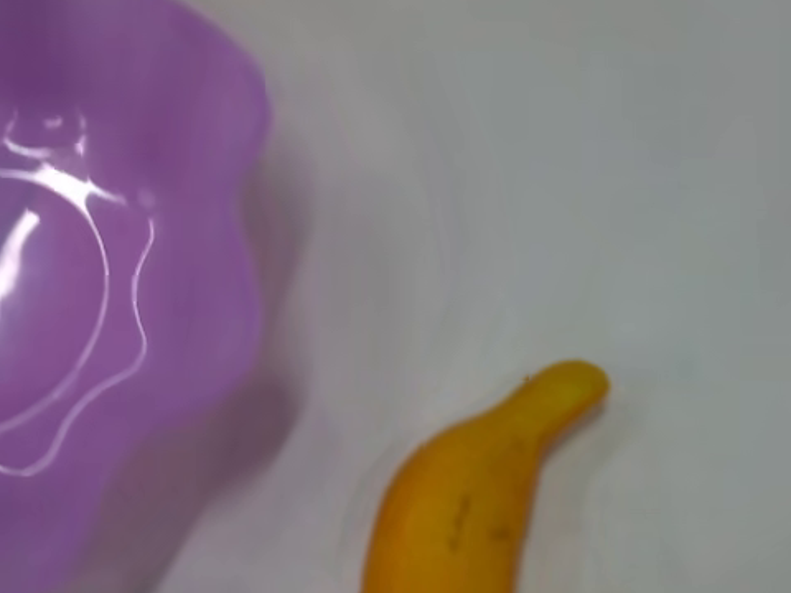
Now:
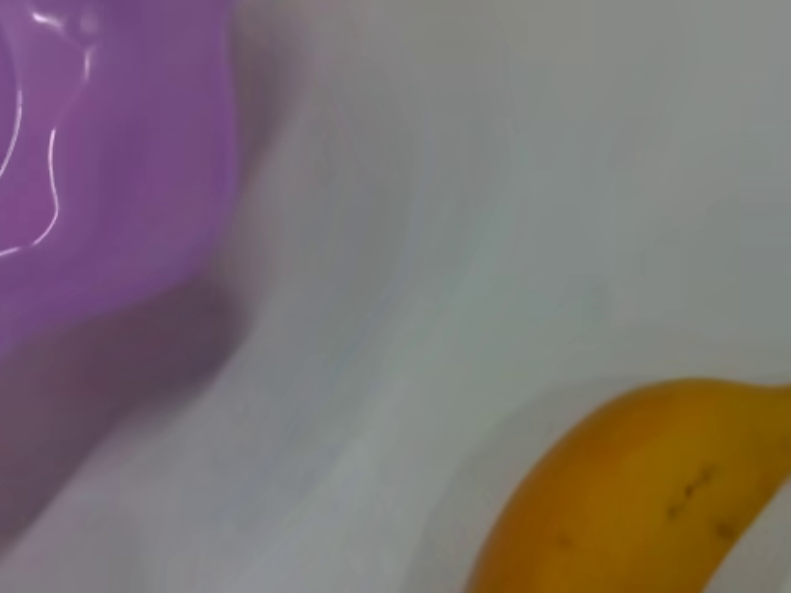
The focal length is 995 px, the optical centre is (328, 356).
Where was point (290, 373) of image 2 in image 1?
[338, 436]
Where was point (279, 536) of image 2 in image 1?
[348, 565]
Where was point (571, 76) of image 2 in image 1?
[526, 160]
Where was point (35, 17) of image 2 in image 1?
[107, 197]
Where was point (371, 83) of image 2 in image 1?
[368, 196]
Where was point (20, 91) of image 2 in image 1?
[104, 256]
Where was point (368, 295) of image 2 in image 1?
[389, 365]
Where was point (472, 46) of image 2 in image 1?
[443, 152]
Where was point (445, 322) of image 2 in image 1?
[453, 376]
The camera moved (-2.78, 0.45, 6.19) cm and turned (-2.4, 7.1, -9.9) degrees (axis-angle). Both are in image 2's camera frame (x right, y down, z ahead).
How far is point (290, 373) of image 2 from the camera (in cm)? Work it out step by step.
Match in image 1: (338, 436)
Lens distortion: small
With the camera's turn undone = (338, 436) rotated by (2.4, -7.1, 9.9) degrees = (205, 385)
Shift in x = 205 - 290 = -85 px
Pixels from centre = 205 - 328 = -123 px
Depth = (focal length * move right - pixels from centre * move ahead) / shift = (995 * (-2.78) - (-123) * 6.19) / (-85) = (-2766.1 - (-761.37)) / (-85) = -2004.73 / (-85) = 23.6 cm
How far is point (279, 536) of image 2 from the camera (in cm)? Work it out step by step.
Match in image 1: (348, 565)
Lens distortion: small
With the camera's turn undone = (348, 565) rotated by (2.4, -7.1, 9.9) degrees = (192, 513)
Shift in x = 192 - 279 = -87 px
Pixels from centre = 192 - 328 = -136 px
Depth = (focal length * move right - pixels from centre * move ahead) / shift = (995 * (-2.78) - (-136) * 6.19) / (-87) = (-2766.1 - (-841.84)) / (-87) = -1924.26 / (-87) = 22.1 cm
